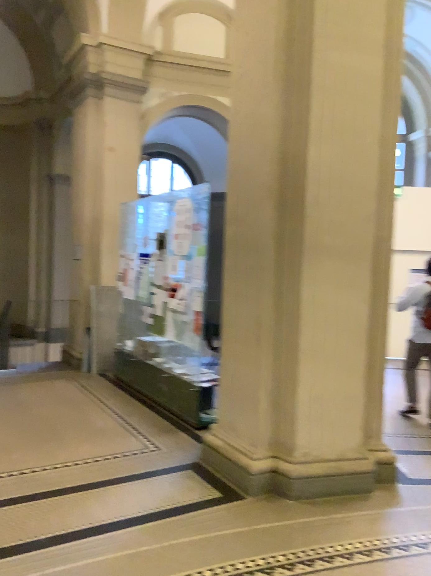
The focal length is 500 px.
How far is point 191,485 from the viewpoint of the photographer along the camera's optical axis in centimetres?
359

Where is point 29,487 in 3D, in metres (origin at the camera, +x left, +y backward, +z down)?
(1.27, -3.45, 1.37)

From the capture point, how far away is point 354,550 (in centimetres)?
286

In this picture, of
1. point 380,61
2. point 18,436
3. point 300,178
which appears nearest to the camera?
point 300,178

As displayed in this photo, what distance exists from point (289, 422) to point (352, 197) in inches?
66.5

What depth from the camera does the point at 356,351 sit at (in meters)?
3.82

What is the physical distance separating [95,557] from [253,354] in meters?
1.62

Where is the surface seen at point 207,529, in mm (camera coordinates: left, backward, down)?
(49, -3007, 1447)

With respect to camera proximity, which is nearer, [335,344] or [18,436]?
[335,344]

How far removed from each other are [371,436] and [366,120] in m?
2.46

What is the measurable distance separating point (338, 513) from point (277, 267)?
1682 millimetres

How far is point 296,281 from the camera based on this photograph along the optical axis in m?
3.53

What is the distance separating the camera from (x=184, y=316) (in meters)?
4.93

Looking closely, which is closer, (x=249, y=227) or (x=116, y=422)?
(x=249, y=227)

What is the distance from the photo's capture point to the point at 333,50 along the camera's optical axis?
11.5 ft

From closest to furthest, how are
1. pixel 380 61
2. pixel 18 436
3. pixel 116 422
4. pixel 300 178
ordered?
1. pixel 300 178
2. pixel 380 61
3. pixel 18 436
4. pixel 116 422

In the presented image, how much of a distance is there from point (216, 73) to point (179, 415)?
123 inches

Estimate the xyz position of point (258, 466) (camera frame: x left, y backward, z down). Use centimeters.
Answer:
(-30, -351, 125)

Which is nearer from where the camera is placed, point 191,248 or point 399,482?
point 399,482

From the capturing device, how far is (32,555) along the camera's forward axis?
106 inches

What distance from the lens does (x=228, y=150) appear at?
3730mm

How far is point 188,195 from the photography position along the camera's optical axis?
4.89 metres

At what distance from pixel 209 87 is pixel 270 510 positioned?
10.5ft
